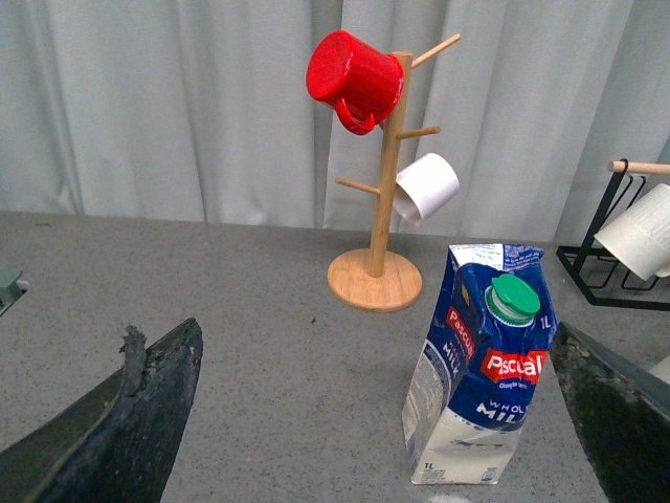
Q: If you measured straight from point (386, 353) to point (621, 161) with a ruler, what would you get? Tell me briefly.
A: I get 38.1 centimetres.
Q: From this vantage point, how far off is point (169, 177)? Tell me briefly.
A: Estimated at 66.0 centimetres.
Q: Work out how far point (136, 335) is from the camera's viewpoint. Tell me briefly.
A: 8.3 centimetres from the camera.
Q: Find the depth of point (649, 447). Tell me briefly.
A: That's 7.2 centimetres.
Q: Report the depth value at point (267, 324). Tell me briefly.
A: Depth: 50.5 centimetres.
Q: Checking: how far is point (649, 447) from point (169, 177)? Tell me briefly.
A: Around 68.7 centimetres, point to point.
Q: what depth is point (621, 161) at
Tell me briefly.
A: That's 52.1 centimetres.
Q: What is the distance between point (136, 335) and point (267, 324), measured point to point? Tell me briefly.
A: The distance is about 42.9 centimetres.
